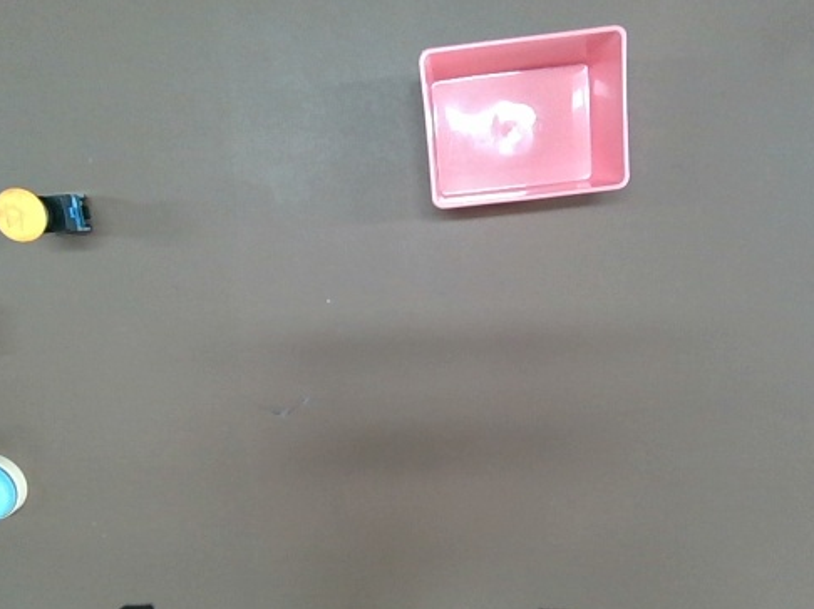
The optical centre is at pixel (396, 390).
Along the camera axes (x right, y down, z forward), how far is the yellow button from the camera in each direction? Give signed values in cm. -> -27.9, -13.0, 47.9
